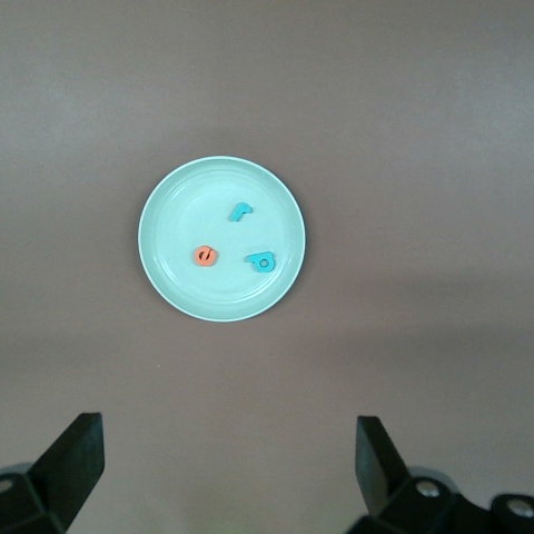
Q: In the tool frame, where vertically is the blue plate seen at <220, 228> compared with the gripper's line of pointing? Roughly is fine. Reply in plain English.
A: A correction of 7 centimetres up.
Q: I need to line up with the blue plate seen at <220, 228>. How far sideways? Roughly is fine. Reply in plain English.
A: 4 centimetres left or so.
